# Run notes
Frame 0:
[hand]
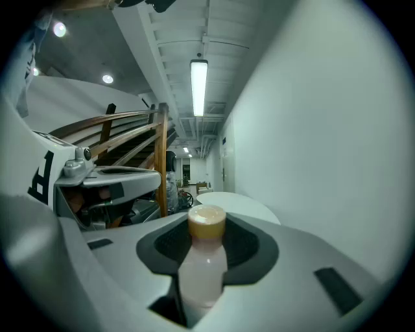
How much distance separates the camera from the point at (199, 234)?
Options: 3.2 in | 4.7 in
3.2 in

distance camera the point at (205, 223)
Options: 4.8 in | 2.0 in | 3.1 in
3.1 in

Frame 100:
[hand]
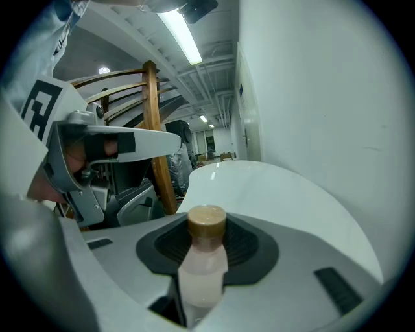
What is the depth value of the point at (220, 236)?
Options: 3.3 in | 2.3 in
3.3 in

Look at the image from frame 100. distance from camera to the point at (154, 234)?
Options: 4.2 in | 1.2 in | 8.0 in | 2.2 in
2.2 in

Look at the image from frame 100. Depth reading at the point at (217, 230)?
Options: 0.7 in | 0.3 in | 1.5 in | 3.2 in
3.2 in

